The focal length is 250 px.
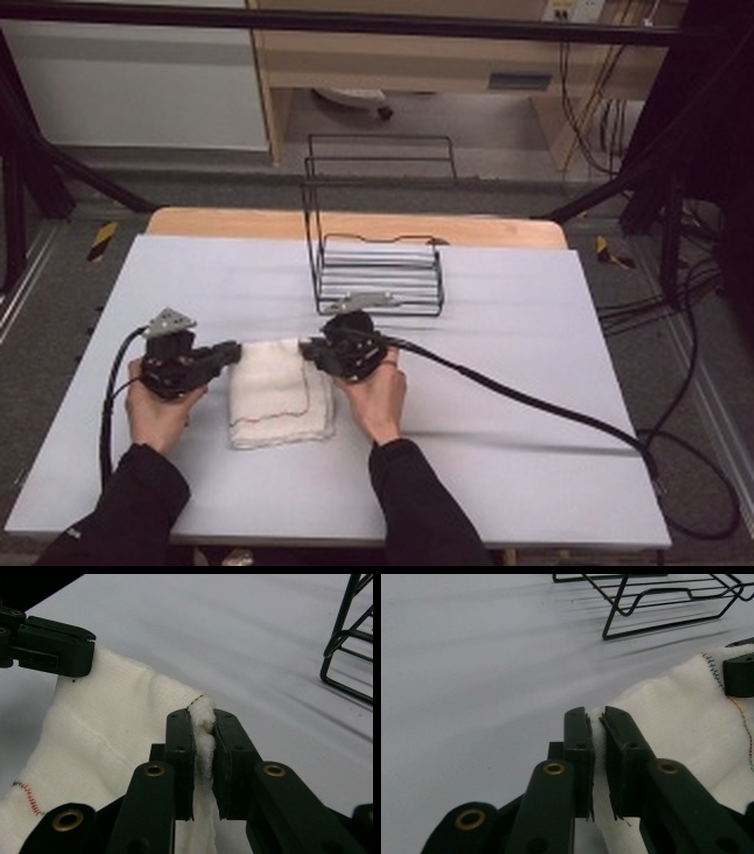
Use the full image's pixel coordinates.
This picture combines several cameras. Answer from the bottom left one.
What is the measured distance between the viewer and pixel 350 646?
0.20 metres

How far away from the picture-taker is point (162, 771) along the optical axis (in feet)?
0.22

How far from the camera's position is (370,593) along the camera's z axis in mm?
223

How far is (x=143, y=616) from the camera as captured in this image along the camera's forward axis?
27.3 cm

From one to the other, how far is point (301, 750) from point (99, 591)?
30.5 centimetres

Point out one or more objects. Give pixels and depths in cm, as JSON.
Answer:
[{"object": "cloth", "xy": [106, 743], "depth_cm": 13.6}]

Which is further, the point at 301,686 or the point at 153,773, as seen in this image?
the point at 301,686

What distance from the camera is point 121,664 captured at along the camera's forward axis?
13.9 cm

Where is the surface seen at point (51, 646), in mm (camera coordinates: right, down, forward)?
(-76, -38, 141)

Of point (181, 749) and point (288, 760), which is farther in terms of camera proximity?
point (288, 760)

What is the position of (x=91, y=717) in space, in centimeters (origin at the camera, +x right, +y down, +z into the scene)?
(-5.7, 0.2, 15.0)

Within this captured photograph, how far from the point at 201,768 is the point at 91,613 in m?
0.28

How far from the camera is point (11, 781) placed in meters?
0.19

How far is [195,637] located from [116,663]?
0.377 feet

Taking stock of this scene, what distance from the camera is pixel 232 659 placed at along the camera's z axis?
213mm

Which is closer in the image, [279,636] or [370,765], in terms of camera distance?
[370,765]

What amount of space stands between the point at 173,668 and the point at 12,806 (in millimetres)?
154

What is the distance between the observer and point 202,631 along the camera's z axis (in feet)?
0.79
